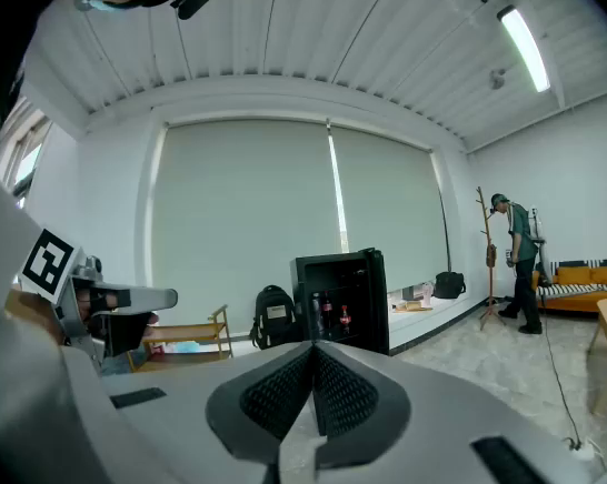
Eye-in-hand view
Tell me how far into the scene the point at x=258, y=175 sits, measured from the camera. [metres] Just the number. 1.47
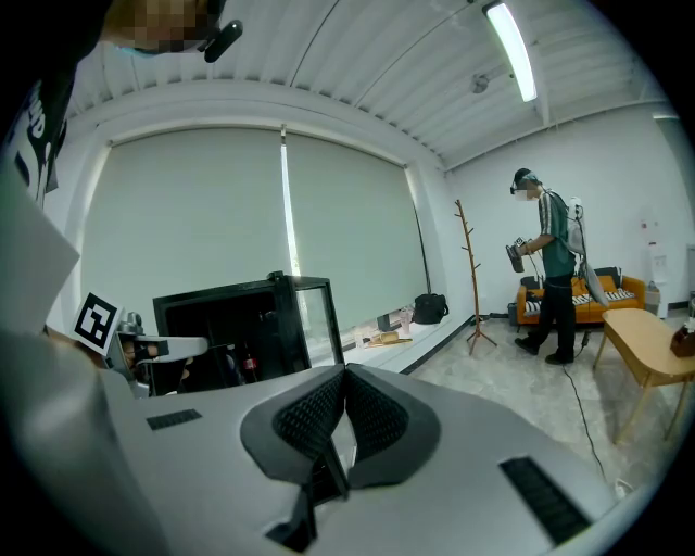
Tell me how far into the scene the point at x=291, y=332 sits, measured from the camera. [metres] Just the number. 0.41
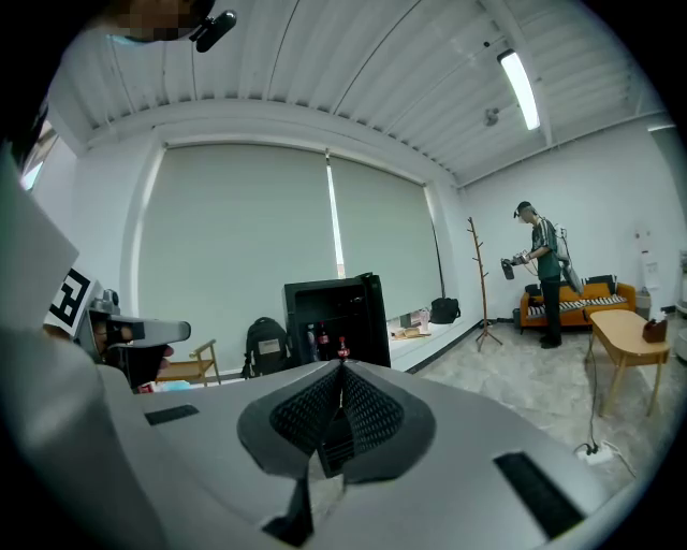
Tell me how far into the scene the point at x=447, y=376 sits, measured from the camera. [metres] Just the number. 1.30
